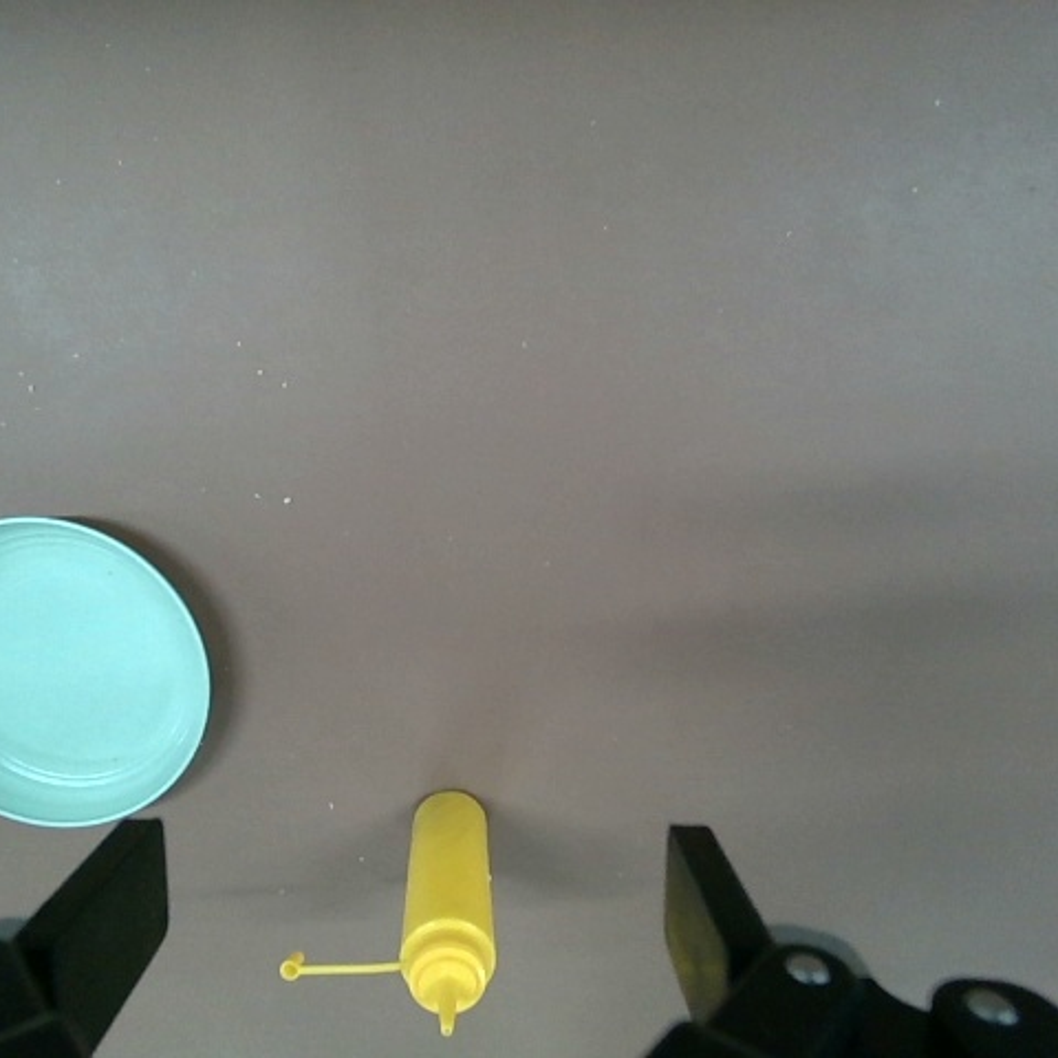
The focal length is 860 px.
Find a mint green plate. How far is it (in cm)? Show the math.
Location: (47, 677)
Endpoints: (46, 519), (46, 825)
Size in pixels = 825 - 519 = 306 px
Actual size ≈ 19.6 cm
Depth = focal length * actual size / size in pixels = 860 * 19.6 / 306 = 55.1 cm
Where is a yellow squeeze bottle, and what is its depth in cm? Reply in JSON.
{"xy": [444, 964], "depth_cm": 40.8}
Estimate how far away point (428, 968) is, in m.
0.409
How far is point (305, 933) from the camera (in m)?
0.575
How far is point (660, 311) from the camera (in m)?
0.490
